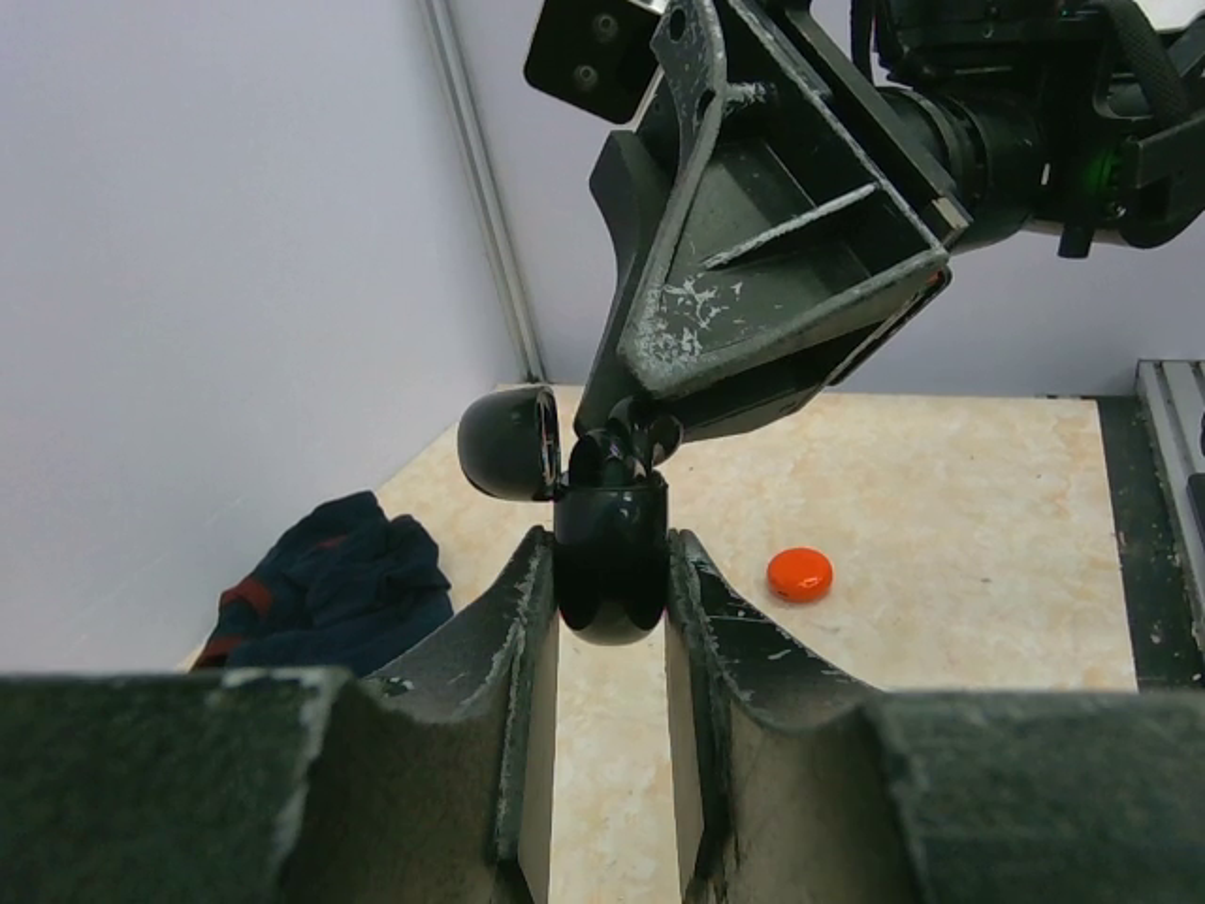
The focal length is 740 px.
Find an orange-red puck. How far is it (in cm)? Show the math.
Pixel: (801, 573)
Edges: (769, 575), (833, 575)
Size in the image = 833 - 769 = 64 px
True size ≈ 4.7 cm
Depth = focal length × true size / size in the image = 740 × 4.7 / 64 = 54.3 cm
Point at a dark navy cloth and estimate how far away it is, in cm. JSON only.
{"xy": [349, 588], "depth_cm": 58.6}
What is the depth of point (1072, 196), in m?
0.250
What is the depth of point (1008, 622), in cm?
49.7
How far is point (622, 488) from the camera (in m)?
0.119
